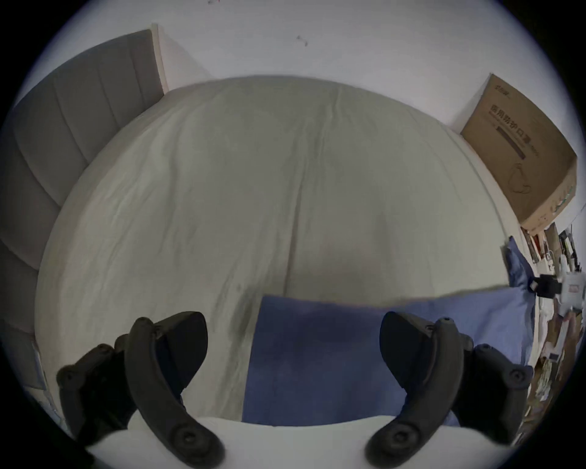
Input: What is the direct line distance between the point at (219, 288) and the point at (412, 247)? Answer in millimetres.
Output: Roughly 186 mm in a straight line.
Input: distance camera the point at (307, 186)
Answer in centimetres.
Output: It's about 18.0 cm away.
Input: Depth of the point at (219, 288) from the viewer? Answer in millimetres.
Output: About 122 mm from the camera.
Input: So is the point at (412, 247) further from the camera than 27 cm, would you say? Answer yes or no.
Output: no
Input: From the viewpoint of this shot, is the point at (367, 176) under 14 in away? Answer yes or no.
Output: yes
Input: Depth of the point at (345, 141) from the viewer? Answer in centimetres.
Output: That's 23.6 cm.
